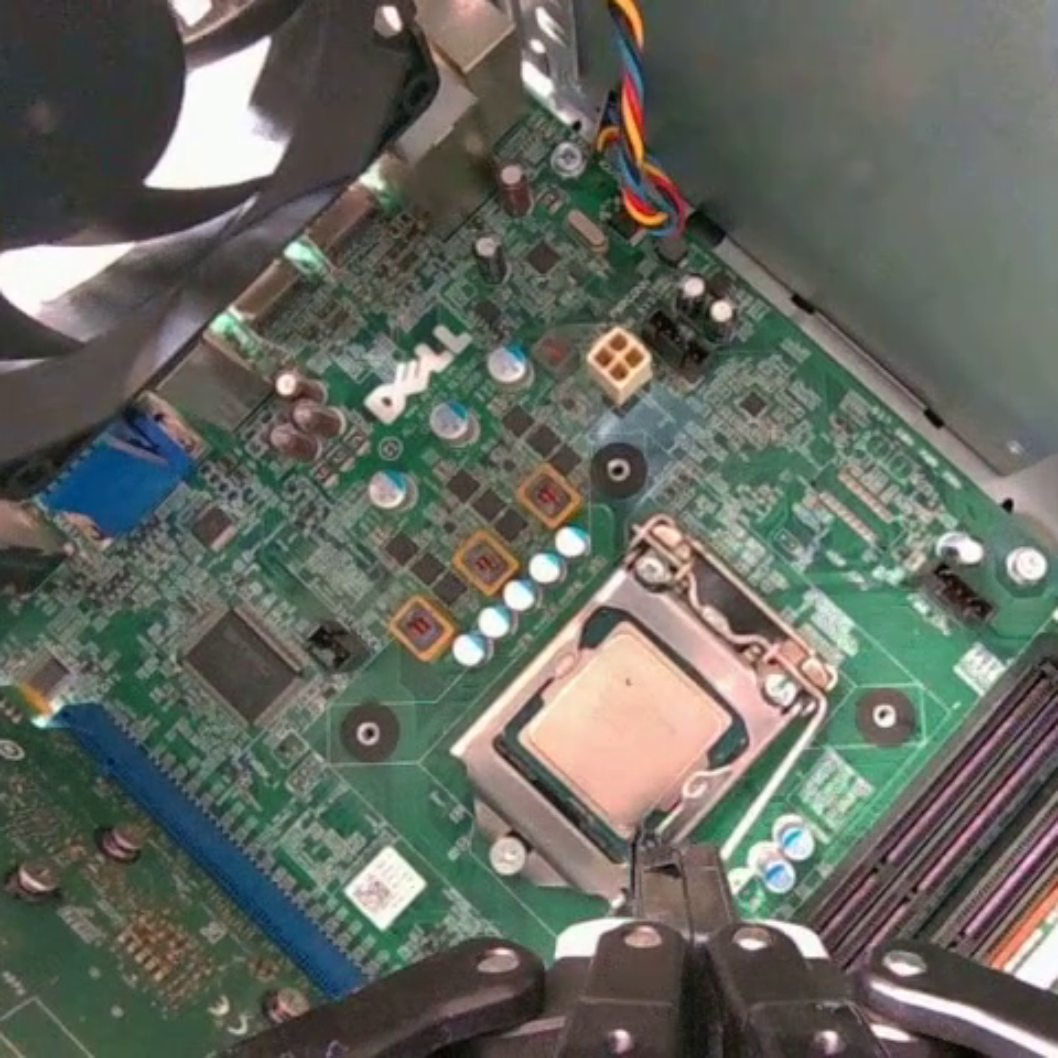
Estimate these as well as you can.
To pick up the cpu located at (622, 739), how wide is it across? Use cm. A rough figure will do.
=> Close to 3 centimeters.
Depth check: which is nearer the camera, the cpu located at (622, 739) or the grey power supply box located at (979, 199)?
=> The grey power supply box.
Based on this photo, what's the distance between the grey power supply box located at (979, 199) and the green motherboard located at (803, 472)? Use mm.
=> approx 69 millimeters
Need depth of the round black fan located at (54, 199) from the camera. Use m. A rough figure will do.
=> The camera is 0.10 meters from the round black fan located at (54, 199).
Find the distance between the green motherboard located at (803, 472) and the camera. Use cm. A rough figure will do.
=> Estimated at 19 centimeters.
